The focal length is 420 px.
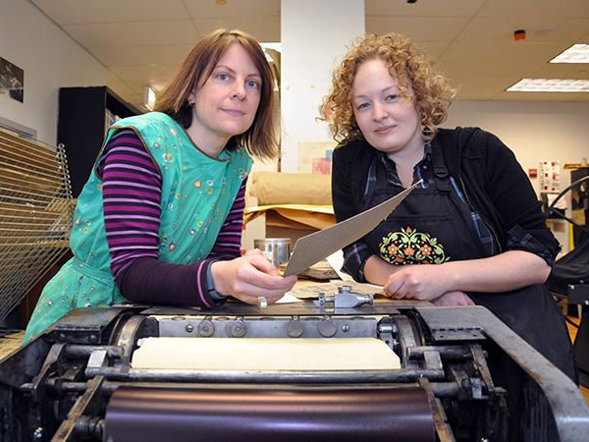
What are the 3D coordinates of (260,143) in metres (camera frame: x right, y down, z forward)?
(-0.10, -0.22, 1.19)

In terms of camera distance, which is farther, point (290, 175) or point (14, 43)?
point (14, 43)

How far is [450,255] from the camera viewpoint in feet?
3.51

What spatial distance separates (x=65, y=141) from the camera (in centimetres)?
411

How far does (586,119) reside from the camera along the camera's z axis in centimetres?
676

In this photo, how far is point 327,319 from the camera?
0.64 m

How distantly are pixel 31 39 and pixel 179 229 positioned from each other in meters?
3.80

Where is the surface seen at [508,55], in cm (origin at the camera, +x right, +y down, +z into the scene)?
(243, -188, 477)

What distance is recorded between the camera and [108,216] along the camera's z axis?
806mm

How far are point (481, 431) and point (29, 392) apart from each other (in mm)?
529

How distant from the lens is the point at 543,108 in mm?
6735

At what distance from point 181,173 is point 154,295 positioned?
0.29 m

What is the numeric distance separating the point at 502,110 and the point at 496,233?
6596mm

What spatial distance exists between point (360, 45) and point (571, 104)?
7133mm

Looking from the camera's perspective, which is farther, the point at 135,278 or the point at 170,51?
the point at 170,51

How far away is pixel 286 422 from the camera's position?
414 mm

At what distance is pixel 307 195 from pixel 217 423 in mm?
1478

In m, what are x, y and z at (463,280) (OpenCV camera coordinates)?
(0.38, 0.13, 0.95)

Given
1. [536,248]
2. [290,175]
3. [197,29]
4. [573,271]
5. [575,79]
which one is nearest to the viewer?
[536,248]

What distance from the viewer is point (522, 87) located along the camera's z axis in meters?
6.05

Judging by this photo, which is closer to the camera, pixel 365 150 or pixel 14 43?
pixel 365 150

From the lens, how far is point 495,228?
1.05 metres

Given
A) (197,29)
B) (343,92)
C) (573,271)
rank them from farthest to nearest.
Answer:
(197,29), (573,271), (343,92)
